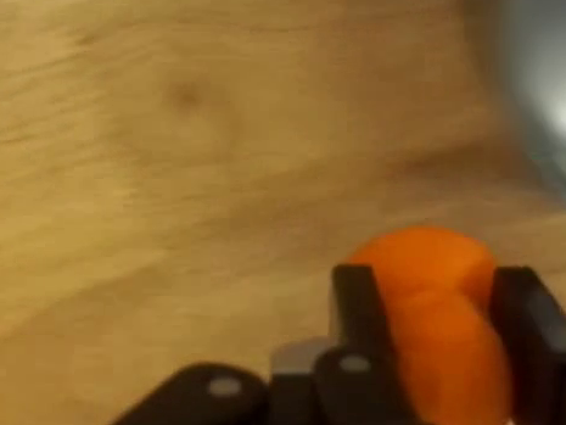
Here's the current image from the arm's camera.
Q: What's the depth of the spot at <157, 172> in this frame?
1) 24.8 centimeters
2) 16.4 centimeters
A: 1) 24.8 centimeters
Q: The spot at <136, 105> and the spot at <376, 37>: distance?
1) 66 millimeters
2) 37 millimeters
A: 1) 66 millimeters
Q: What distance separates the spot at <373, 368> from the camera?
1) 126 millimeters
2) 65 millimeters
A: 1) 126 millimeters
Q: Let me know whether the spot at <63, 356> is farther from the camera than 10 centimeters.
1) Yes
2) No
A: 1) Yes
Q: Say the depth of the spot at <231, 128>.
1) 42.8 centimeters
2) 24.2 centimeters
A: 2) 24.2 centimeters
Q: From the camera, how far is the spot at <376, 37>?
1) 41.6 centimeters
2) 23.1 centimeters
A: 2) 23.1 centimeters
